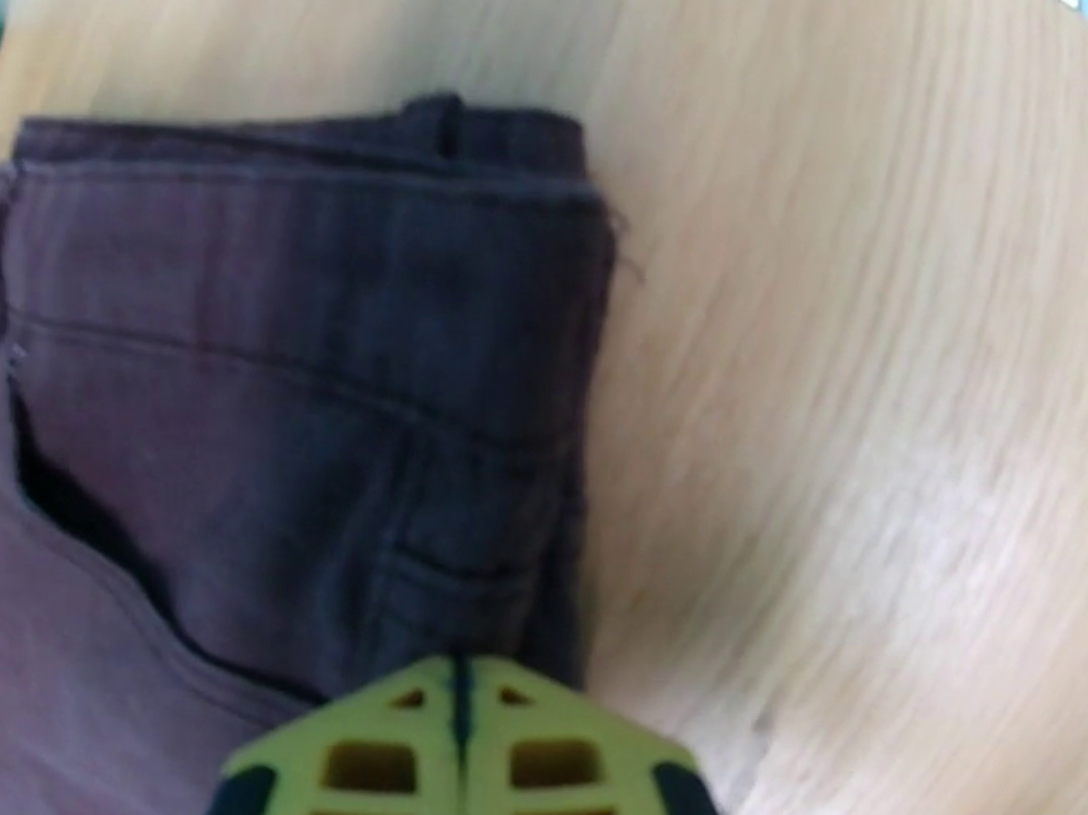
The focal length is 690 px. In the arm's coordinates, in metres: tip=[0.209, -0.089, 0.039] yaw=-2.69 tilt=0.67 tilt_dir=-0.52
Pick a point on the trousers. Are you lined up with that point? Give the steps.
Trousers: pixel (284, 375)
Where the gripper would land if lowered vertically: (519, 653)
Error right in the picture ≈ -0.035 m
Error up in the picture ≈ 0.046 m
Picture right, in the arm's axes = (cos(yaw), sin(yaw)) = (cos(-2.69), sin(-2.69)) = (-0.900, -0.436)
Picture up, in the arm's axes = (-sin(yaw), cos(yaw)) = (0.436, -0.900)
Move = error right × picture right + error up × picture up = -0.035 × (-0.900, -0.436) + 0.046 × (0.436, -0.900) = (0.052, -0.026) m
New position = tip + move = (0.209, -0.089) + (0.052, -0.026) = (0.261, -0.115) m
Length of the move = √(0.052² + (-0.026)²) = 0.058 m
Lined up (within 0.02 m)? 0.058 ≥ 0.02, so no
